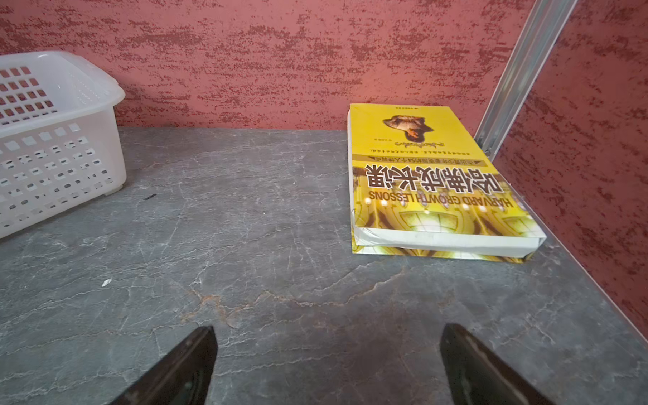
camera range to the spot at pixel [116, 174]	281 mm.
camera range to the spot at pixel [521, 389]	60 mm.
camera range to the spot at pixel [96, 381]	164 mm.
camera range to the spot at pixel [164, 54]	370 mm.
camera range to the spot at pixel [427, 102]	421 mm.
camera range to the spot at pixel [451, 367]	85 mm.
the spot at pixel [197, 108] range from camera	425 mm.
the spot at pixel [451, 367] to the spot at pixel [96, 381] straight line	223 mm.
